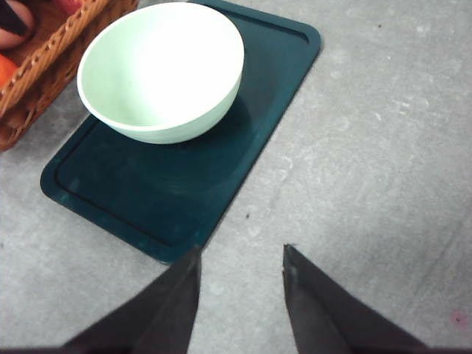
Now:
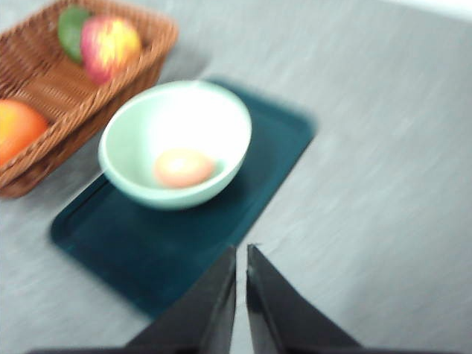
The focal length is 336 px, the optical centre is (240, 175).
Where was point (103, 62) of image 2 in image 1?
out of view
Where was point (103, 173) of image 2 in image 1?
[90, 114]
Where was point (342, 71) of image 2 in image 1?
out of view
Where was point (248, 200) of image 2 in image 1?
[251, 129]
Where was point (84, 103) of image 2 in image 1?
[53, 39]
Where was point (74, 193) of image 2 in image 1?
[63, 140]
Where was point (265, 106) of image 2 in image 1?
[262, 20]
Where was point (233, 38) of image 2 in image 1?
out of view
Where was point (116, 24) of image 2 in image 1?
out of view
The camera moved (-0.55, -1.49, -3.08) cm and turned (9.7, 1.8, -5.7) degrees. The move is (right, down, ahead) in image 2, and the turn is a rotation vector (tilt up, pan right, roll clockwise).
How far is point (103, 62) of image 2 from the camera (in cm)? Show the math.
Same point in image 1: out of view, so can't triangulate
Depth by eye ~ 37.9 cm
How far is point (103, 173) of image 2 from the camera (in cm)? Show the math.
Same point in image 1: (90, 114)
Lens distortion: small
With the camera's turn undone = (90, 114) rotated by (-9.7, -1.8, 5.7) degrees = (84, 156)
Disparity in x = 84 - 103 = -19 px
Pixels from centre = 84 - 240 = -156 px
Depth = (focal length * move right - pixels from centre * move ahead) / disparity = (336 * (-0.55) - (-156) * (-3.08)) / (-19) = (-184.8 - 480.48) / (-19) = -665.28 / (-19) = 35.0 cm
